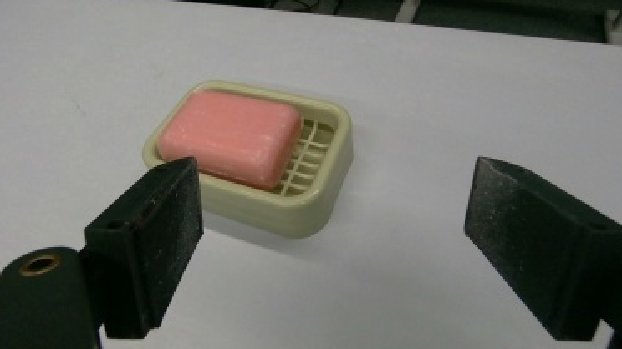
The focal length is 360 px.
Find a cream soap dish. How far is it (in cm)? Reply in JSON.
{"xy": [288, 209], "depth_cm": 19.5}
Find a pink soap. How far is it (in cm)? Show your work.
Position in the image: (231, 129)
Edges: (173, 117), (292, 151)
Apparent size = sqrt((292 - 173)**2 + (151 - 117)**2) = 124 px
Real size ~ 7.7 cm
Distance = focal length * real size / apparent size = 360 * 7.7 / 124 = 22.4 cm
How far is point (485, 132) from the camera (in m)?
0.251
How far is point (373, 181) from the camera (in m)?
0.236
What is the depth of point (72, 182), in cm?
26.1
